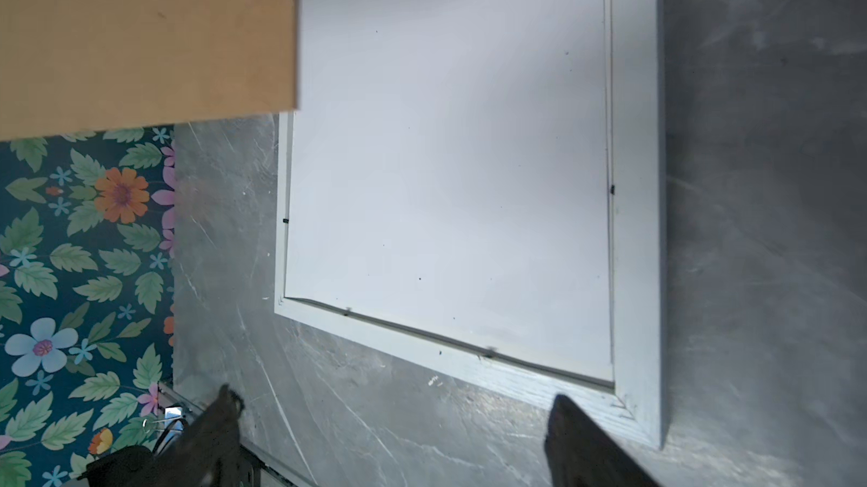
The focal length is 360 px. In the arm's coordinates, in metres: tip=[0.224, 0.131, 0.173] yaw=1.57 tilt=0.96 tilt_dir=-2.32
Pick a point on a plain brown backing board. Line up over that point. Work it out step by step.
Plain brown backing board: at (42, 13)
Going straight down, the gripper lands at: (577, 330)
Offset right in the picture ≈ -0.095 m
Offset up in the picture ≈ 0.117 m
Picture right, in the arm's axes = (cos(yaw), sin(yaw)) = (cos(1.57), sin(1.57)) = (0.001, 1.000)
Picture up, in the arm's axes = (-sin(yaw), cos(yaw)) = (-1.000, 0.001)
Move = offset right × picture right + offset up × picture up = -0.095 × (0.001, 1.000) + 0.117 × (-1.000, 0.001) = (-0.117, -0.095) m
Target = tip + move = (0.224, 0.131) + (-0.117, -0.095) = (0.107, 0.036) m
Length of the move = √((-0.117)² + (-0.095)²) = 0.151 m
Lined up before the move (within 0.02 m)? 0.151 ≥ 0.02, so no
